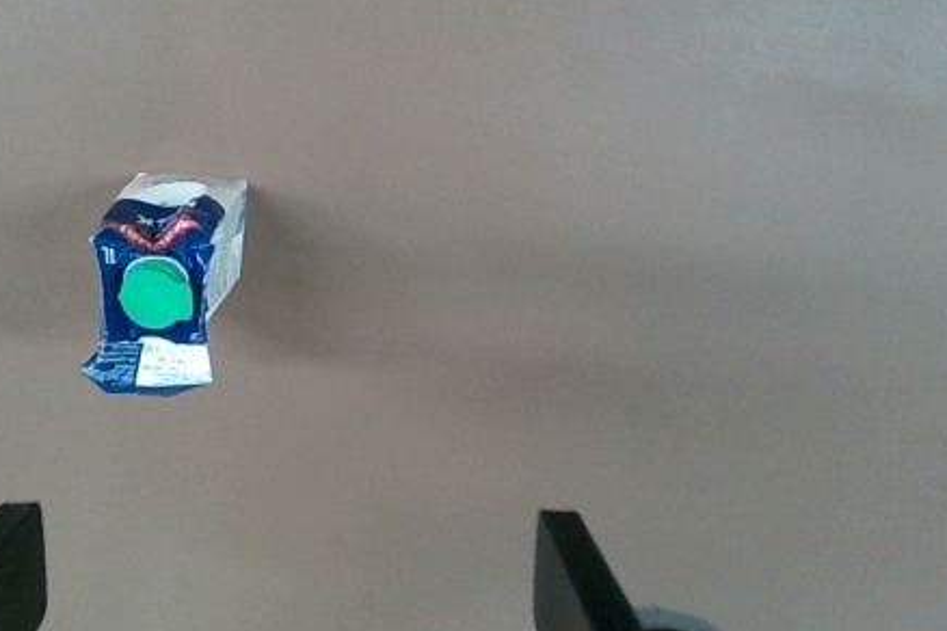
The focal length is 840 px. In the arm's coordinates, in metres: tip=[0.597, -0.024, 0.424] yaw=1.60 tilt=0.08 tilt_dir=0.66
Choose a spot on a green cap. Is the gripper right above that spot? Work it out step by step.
Green cap: pixel (158, 292)
Going straight down, the gripper lands at: (303, 204)
Error right in the image ≈ -0.068 m
Error up in the image ≈ -0.013 m
Image right, in the arm's axes = (cos(yaw), sin(yaw)) = (cos(1.60), sin(1.60)) = (-0.029, 1.000)
Image up, in the arm's axes = (-sin(yaw), cos(yaw)) = (-1.000, -0.029)
Move = error right · image right + error up · image up = -0.068 · (-0.029, 1.000) + (-0.013) · (-1.000, -0.029) = (0.015, -0.068) m
New position = tip + move = (0.597, -0.024) + (0.015, -0.068) = (0.612, -0.092) m
Length of the move = √(0.015² + (-0.068)²) = 0.070 m
Lined up (within 0.02 m)? 0.070 ≥ 0.02, so no
